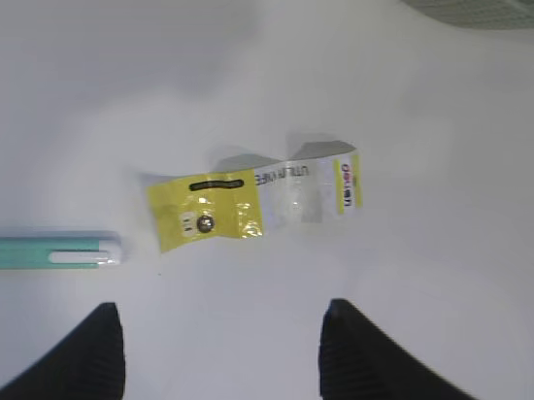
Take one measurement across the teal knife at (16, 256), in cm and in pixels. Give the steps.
Real size ≈ 1.6 cm
Edge pixels: (16, 238), (16, 268)
Size in the image = 268 − 238 = 30 px
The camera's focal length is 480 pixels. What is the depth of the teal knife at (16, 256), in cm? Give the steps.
Depth = focal length × real size / size in the image = 480 × 1.6 / 30 = 25.6 cm
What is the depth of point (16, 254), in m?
0.247
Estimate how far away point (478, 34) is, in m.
0.313
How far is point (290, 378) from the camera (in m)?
0.316
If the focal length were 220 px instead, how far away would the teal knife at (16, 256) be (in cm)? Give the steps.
Depth = focal length × real size / size in the image = 220 × 1.6 / 30 = 11.7 cm
